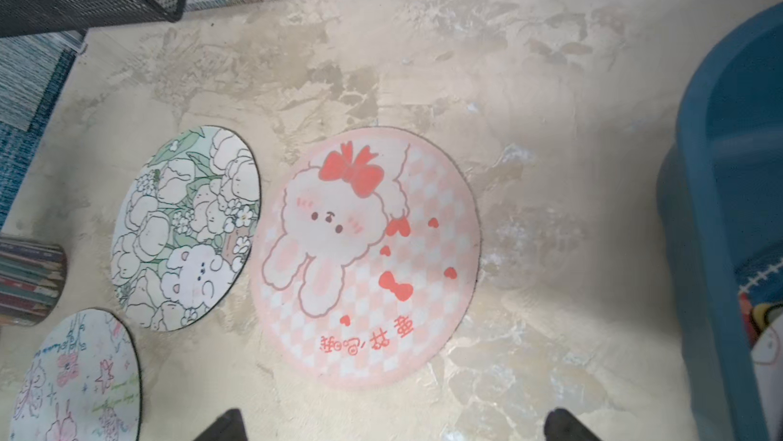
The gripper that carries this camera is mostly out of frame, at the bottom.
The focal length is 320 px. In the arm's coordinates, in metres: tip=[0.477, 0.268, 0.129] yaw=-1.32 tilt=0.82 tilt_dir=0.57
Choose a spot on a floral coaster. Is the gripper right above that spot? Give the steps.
Floral coaster: at (186, 220)
Where the gripper would land: (454, 395)
Error right in the picture ≈ -0.239 m
Error up in the picture ≈ 0.129 m
Picture right, in the arm's axes = (cos(yaw), sin(yaw)) = (cos(-1.32), sin(-1.32)) = (0.248, -0.969)
Picture up, in the arm's axes = (-sin(yaw), cos(yaw)) = (0.969, 0.248)
Move = error right · picture right + error up · picture up = -0.239 · (0.248, -0.969) + 0.129 · (0.969, 0.248) = (0.066, 0.264) m
New position = tip + move = (0.477, 0.268) + (0.066, 0.264) = (0.543, 0.532) m
Distance to move = √(0.066² + 0.264²) = 0.272 m
Lined up (within 0.02 m)? 0.272 ≥ 0.02, so no
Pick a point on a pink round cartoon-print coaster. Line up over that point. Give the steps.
Pink round cartoon-print coaster: at (368, 236)
Where the gripper would land: (454, 395)
Error right in the picture ≈ -0.057 m
Error up in the picture ≈ 0.098 m
Picture right, in the arm's axes = (cos(yaw), sin(yaw)) = (cos(-1.32), sin(-1.32)) = (0.248, -0.969)
Picture up, in the arm's axes = (-sin(yaw), cos(yaw)) = (0.969, 0.248)
Move = error right · picture right + error up · picture up = -0.057 · (0.248, -0.969) + 0.098 · (0.969, 0.248) = (0.081, 0.080) m
New position = tip + move = (0.477, 0.268) + (0.081, 0.080) = (0.558, 0.348) m
Distance to move = √(0.081² + 0.080²) = 0.114 m
Lined up before the move (within 0.02 m)? 0.114 ≥ 0.02, so no
